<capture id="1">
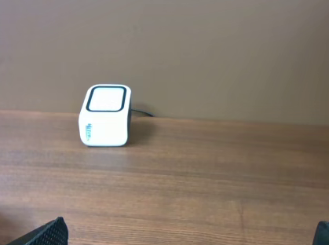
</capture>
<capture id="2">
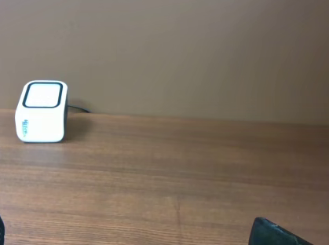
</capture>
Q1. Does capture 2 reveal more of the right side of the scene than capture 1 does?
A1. yes

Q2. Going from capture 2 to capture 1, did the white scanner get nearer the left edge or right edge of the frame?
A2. right edge

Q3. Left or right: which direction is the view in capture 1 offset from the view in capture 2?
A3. left

